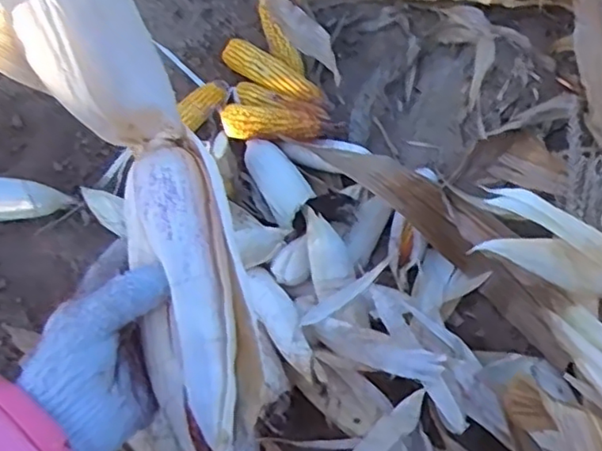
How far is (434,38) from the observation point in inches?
43.86

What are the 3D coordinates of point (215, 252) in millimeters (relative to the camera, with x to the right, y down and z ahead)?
(-54, 17, 407)

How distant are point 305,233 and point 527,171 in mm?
313

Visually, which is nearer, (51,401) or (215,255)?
(51,401)

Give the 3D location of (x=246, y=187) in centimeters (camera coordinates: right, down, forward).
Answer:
(-8.3, -6.0, 98.8)

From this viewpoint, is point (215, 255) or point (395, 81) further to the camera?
point (395, 81)

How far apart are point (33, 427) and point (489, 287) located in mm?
683

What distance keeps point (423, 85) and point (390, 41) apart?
11.4 centimetres

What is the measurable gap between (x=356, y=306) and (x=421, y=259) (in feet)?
0.467

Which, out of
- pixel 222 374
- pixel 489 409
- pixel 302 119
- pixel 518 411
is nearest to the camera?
pixel 222 374

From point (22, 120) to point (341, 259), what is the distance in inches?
22.05

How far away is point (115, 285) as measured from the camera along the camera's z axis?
0.374m

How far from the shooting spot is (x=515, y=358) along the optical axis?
82.5cm

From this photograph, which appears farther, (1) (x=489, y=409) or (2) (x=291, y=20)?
(2) (x=291, y=20)

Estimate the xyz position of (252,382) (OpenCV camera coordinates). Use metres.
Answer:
(-0.030, 0.100, 0.404)

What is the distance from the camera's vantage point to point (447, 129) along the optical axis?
1105 mm

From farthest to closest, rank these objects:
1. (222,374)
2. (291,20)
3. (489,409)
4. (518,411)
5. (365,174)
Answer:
(291,20)
(365,174)
(489,409)
(518,411)
(222,374)

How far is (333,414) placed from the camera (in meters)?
0.764

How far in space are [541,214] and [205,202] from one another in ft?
1.123

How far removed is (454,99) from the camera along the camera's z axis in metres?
1.109

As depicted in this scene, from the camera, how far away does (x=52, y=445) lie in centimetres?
33.4

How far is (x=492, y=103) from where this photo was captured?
1.089 m

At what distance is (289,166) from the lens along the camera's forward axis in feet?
3.280
